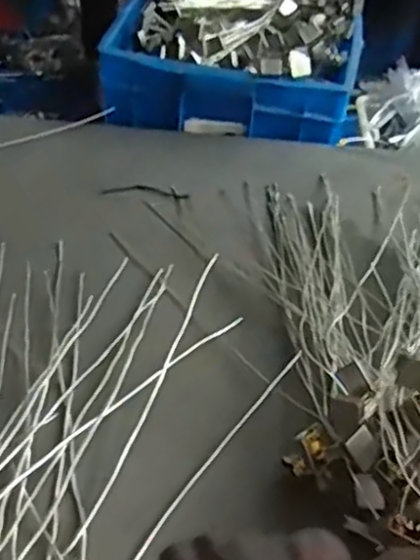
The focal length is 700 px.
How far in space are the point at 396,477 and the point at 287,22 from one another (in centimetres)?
98.1

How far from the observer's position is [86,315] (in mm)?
792

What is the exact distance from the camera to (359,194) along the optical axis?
1039 millimetres

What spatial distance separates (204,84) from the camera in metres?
1.17

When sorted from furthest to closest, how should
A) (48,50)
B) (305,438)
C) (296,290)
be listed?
(48,50) > (296,290) > (305,438)

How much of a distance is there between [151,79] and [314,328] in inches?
24.72

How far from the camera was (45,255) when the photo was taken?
2.932 feet

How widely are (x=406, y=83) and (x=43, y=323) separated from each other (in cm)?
115.9

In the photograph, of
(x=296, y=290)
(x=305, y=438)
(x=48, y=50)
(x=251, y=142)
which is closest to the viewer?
(x=305, y=438)

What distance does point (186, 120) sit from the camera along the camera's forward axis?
3.973 ft

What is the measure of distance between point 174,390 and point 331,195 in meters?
0.46

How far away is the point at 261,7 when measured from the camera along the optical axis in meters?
1.33

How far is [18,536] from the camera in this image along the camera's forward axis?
57.3cm

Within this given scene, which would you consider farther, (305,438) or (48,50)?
(48,50)

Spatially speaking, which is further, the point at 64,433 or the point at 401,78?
the point at 401,78

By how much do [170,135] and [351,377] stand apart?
0.71 meters

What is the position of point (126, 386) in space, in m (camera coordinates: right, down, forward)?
(-0.086, 0.110, 0.711)

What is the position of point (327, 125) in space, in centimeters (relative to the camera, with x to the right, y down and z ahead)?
(19.9, -26.1, 120.1)

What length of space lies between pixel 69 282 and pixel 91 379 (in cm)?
17.5

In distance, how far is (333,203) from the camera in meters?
1.02

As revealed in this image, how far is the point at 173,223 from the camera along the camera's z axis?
966 millimetres

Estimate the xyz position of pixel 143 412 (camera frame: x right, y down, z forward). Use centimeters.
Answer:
(-6.6, 13.1, 68.1)

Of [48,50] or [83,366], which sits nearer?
[83,366]
